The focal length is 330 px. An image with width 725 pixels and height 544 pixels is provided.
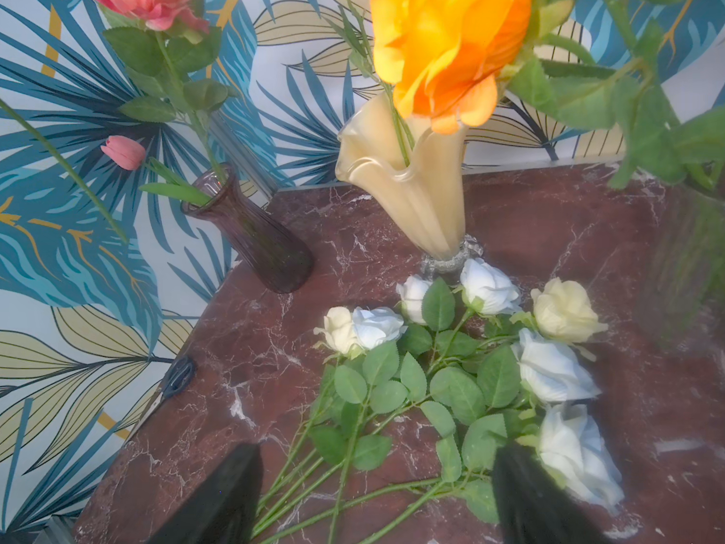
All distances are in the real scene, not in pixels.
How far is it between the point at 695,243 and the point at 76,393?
0.855 m

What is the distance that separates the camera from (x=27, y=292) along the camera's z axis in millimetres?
538

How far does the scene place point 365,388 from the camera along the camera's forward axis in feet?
1.291

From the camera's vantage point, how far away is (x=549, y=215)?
0.453 meters

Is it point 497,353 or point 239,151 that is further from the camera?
point 239,151

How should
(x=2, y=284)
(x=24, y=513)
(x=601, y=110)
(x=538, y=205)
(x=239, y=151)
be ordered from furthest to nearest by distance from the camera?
1. (x=239, y=151)
2. (x=24, y=513)
3. (x=2, y=284)
4. (x=538, y=205)
5. (x=601, y=110)

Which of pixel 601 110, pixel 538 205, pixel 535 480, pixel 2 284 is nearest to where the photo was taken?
pixel 535 480

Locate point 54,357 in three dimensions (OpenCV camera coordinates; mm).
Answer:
(-518, 135, 569)

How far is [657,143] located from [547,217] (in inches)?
13.67

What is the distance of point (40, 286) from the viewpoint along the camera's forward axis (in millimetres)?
551

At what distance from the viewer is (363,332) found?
1.307 ft

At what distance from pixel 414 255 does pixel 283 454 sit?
0.329 metres

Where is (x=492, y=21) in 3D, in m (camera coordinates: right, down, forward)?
(0.042, -0.075, 0.103)

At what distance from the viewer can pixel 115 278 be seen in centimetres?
63.4

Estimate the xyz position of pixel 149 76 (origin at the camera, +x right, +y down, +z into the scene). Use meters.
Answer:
(-0.202, -0.173, 0.318)

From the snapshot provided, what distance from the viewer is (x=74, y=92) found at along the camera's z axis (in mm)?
569

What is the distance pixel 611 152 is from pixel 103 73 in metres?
0.859

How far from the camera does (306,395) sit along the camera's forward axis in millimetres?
480

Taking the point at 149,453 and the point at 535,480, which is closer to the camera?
the point at 535,480

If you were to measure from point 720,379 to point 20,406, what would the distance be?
913 millimetres

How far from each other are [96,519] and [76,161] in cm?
54.8

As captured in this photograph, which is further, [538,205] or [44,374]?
[44,374]

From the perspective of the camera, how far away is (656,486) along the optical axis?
268 mm
